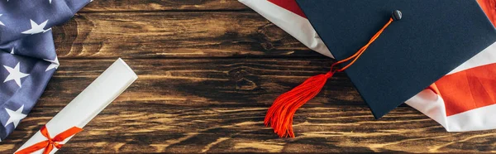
how far between the spot at pixel 99,3 and the red tassel seen at 307,93
Roughly is fine.
Answer:
15 in.
What is the direct line distance between the spot at pixel 444,86 and the spot at pixel 169,1? Roughly is fine.
Answer:
18 in.
Compute the depth of the spot at pixel 169,1 in camera coordinates. Roughly is fine.
Answer:
43 in.
please estimate depth for the red tassel seen at 307,93
Roughly is fine.
Answer:
41 in.
